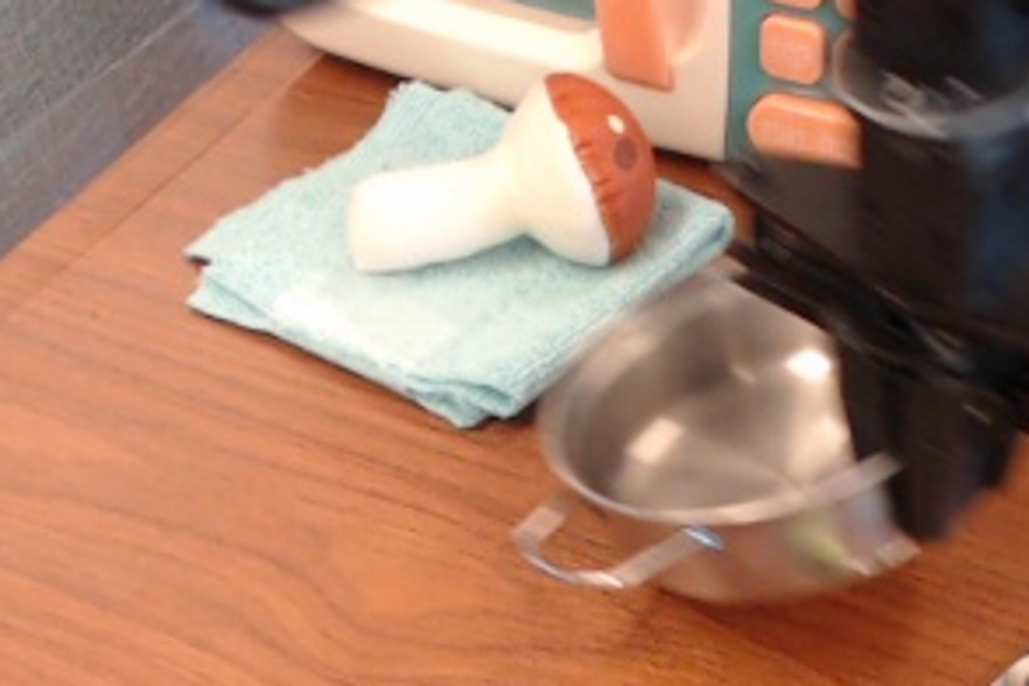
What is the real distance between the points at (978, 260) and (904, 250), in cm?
1.4
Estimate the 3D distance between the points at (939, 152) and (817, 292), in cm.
6.4
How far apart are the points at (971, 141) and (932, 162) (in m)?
0.012
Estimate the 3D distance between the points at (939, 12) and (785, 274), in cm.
9.1
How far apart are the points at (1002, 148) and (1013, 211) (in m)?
0.018
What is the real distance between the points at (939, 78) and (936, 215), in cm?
2.8
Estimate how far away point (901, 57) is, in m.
0.361
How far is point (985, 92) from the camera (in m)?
0.359
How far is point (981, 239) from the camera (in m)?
0.385
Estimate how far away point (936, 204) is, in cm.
37.8
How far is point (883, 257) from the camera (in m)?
0.397
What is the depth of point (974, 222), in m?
0.380
